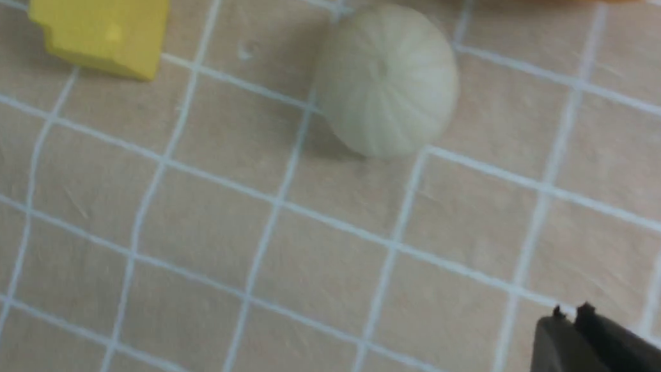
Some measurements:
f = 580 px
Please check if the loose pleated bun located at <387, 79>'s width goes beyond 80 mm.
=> No
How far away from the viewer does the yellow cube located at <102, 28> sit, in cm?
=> The yellow cube located at <102, 28> sits about 20.1 cm away.
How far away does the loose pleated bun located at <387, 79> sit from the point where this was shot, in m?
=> About 0.184 m.
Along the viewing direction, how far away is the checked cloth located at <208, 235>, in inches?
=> I'd estimate 8.9 in.
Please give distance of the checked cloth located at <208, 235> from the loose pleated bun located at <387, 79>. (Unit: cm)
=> Straight line: 9.3 cm.
